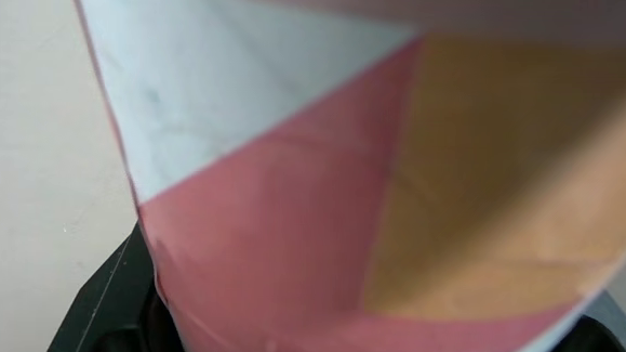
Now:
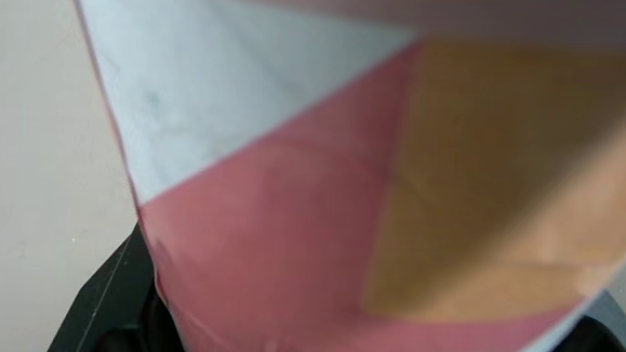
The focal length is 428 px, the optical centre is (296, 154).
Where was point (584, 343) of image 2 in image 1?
on the gripper
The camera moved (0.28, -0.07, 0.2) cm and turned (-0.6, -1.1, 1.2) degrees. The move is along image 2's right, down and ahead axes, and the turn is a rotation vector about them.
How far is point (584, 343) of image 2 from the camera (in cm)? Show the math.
Same point in image 1: it moves with the camera, so can't triangulate
Estimated depth ~ 5.9 cm
